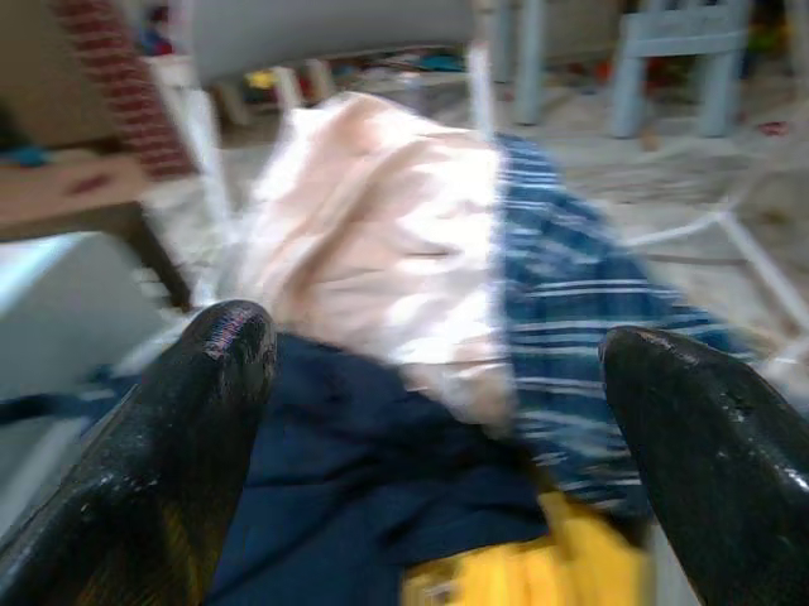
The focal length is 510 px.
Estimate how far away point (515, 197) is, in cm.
25.3
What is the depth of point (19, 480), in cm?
32.2
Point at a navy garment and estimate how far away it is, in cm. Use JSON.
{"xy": [369, 485], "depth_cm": 25.1}
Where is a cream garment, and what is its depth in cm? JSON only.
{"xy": [369, 259], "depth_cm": 28.8}
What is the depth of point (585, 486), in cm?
23.8
